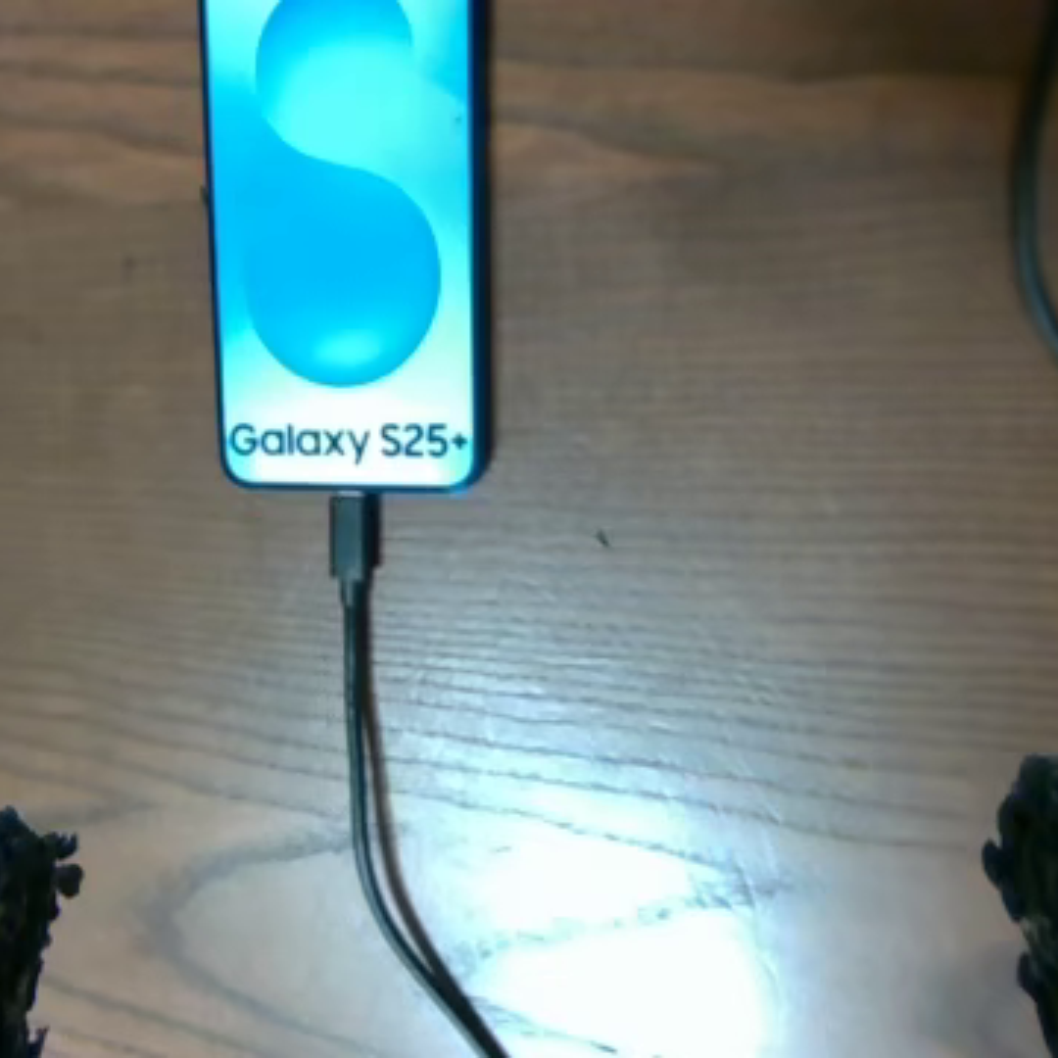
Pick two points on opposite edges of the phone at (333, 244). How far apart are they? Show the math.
Physical size: about 7.2 cm
Endpoints: (213, 247), (486, 242)
Size in pixels = sqrt((486 - 213)^2 + (247 - 242)^2) = 273 px
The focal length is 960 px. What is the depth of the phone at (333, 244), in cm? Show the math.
Depth = focal length * physical size / size in pixels = 960 * 7.2 / 273 = 25.3 cm
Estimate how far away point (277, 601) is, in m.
0.270
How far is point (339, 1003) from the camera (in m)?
0.285
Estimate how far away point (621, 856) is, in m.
0.254
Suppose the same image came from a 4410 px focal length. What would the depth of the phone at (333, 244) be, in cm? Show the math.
Depth = focal length * physical size / size in pixels = 4410 * 7.2 / 273 = 116.3 cm
